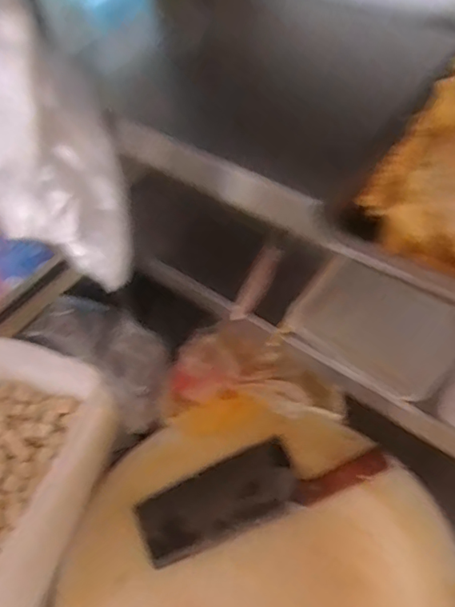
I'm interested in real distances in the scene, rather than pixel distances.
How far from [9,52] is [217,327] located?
0.429m

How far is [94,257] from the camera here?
75.9cm

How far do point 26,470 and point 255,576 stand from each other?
12.33 inches

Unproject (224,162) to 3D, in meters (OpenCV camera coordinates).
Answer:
(-0.007, -0.233, 0.933)

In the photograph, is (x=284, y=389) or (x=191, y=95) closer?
(x=284, y=389)

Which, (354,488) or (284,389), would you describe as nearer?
(354,488)

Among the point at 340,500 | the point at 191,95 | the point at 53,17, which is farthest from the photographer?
the point at 191,95

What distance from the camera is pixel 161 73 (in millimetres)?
757

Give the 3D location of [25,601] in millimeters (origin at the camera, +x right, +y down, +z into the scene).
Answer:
(-212, 312, 537)

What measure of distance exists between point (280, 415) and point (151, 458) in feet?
0.586

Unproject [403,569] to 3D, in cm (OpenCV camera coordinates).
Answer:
(19.8, 30.0, 60.5)

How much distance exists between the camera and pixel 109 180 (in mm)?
624

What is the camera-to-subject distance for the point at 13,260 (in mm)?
1919

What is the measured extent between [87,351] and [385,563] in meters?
0.483

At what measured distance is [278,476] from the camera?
0.679 metres

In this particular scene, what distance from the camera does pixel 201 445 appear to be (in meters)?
0.701

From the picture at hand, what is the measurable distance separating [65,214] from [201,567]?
44.7 cm

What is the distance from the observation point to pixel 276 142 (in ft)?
3.203

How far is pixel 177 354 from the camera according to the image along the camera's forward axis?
76.5 cm

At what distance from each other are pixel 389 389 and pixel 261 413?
18.6 centimetres

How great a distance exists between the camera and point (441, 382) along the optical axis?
574 millimetres

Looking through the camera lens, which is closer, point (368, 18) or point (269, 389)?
point (269, 389)

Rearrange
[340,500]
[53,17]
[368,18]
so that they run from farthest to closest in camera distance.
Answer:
[368,18] → [340,500] → [53,17]
